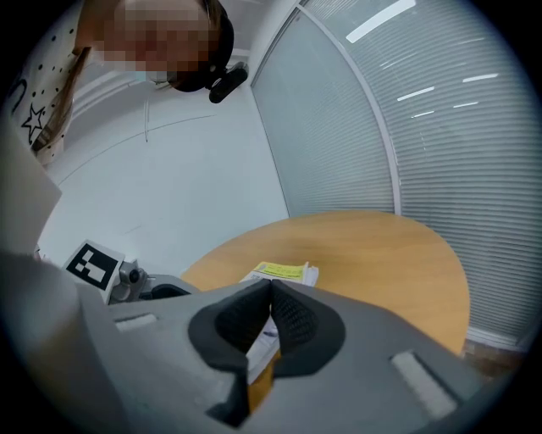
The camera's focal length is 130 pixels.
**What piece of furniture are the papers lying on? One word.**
Table

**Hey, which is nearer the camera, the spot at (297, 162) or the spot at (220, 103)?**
The spot at (297, 162)

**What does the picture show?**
A fisheye view past a grey and black gripper shows papers on a round wooden table, with a person at the upper left and glass panels with blinds behind.

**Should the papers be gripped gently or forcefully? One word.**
Gently

